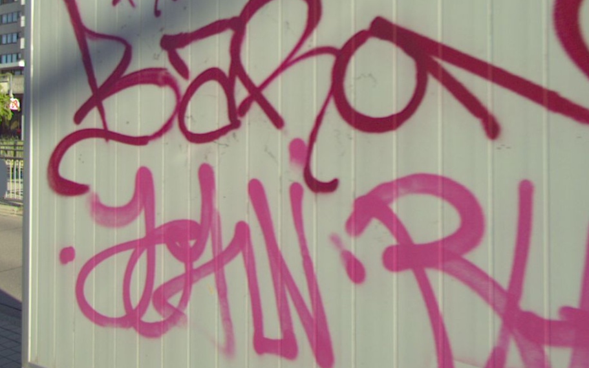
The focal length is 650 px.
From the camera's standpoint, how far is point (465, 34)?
1.33 m

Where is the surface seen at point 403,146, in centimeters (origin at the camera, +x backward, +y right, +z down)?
(-4728, 735, -266)

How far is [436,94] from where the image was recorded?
1.49 metres

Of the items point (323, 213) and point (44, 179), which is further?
point (44, 179)

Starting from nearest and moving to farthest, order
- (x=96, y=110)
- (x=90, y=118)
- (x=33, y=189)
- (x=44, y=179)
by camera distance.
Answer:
(x=96, y=110), (x=90, y=118), (x=33, y=189), (x=44, y=179)

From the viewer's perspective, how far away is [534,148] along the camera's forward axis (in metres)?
1.28

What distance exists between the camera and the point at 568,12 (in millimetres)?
1348

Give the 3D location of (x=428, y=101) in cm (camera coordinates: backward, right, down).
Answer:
(-135, 26, -16)

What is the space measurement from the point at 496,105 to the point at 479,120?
0.04 metres

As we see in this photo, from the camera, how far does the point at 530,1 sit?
1.30m

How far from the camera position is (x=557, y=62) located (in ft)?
4.23

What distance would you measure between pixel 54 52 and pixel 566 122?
4.40 ft

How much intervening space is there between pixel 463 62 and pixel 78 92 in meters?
1.06

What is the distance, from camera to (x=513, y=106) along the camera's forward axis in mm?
1318

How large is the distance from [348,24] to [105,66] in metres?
0.72

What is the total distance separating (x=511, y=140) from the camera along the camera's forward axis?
51.4 inches

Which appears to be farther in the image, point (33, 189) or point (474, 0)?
point (33, 189)

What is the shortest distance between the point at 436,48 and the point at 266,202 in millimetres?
8031

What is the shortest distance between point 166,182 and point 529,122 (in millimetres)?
7691

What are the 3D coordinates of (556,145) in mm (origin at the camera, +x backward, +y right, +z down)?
(-1342, 483, -76)

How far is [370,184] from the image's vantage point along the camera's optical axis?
59.1 feet

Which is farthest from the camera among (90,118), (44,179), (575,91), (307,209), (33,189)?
(44,179)

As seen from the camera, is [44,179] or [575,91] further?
[44,179]
